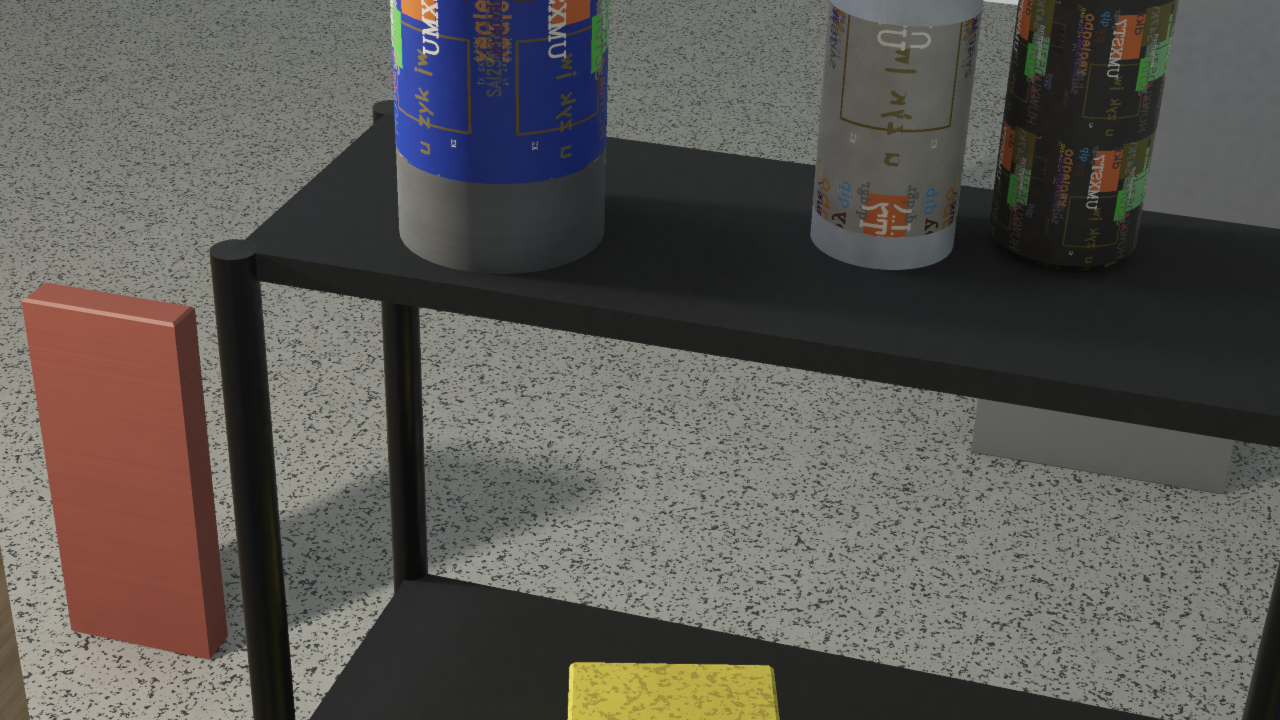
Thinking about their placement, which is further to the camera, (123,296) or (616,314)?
(123,296)

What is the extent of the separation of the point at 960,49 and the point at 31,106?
13.239ft

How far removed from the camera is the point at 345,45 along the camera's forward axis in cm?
484.6

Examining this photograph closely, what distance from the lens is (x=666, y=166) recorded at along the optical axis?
86.2 cm

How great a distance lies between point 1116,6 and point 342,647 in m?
2.117

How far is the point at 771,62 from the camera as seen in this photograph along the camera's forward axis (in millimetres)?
4825

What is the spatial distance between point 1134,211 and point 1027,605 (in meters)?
2.112

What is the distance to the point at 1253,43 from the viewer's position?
2722mm

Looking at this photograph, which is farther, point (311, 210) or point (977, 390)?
point (311, 210)

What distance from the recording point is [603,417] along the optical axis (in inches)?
127.67

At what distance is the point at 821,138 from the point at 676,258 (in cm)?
7.8

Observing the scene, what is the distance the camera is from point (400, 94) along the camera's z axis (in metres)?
0.748

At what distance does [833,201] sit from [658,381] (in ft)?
8.494

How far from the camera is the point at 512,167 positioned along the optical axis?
738mm

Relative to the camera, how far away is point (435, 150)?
0.741 m

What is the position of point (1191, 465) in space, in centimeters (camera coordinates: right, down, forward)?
(91.1, 17.4, 306.9)

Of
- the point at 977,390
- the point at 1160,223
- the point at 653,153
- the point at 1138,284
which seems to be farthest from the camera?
the point at 653,153

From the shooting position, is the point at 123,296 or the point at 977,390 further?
the point at 123,296

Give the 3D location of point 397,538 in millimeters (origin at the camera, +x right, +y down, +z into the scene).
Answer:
(-135, 99, 1033)

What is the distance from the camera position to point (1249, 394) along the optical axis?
69.1 centimetres

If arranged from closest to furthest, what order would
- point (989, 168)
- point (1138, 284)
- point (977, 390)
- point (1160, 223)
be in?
1. point (977, 390)
2. point (1138, 284)
3. point (1160, 223)
4. point (989, 168)

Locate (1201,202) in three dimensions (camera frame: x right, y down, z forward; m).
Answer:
(0.863, -0.242, 2.856)

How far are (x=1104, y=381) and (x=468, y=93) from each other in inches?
10.51
